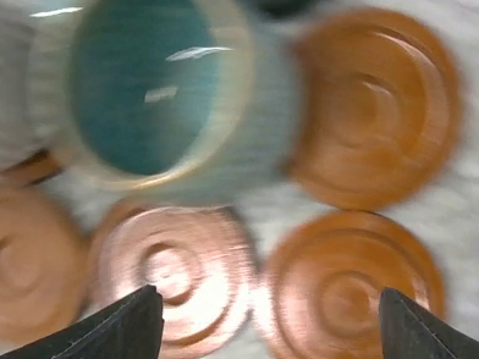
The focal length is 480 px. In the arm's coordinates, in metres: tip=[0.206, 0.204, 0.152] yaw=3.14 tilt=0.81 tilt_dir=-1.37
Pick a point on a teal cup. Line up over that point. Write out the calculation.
Teal cup: pixel (168, 93)
Going straight down, the gripper lands at: (327, 250)
Offset right in the image ≈ -0.088 m
Offset up in the image ≈ 0.089 m
Image right, in the arm's axes = (cos(yaw), sin(yaw)) = (cos(3.14), sin(3.14)) = (-1.000, 0.002)
Image up, in the arm's axes = (-sin(yaw), cos(yaw)) = (-0.002, -1.000)
Move = offset right × image right + offset up × image up = -0.088 × (-1.000, 0.002) + 0.089 × (-0.002, -1.000) = (0.088, -0.089) m
Target = tip + move = (0.206, 0.204) + (0.088, -0.089) = (0.294, 0.115) m
Distance to move = √(0.088² + (-0.089)²) = 0.125 m
Already lined up (within 0.02 m)? 0.125 ≥ 0.02, so no
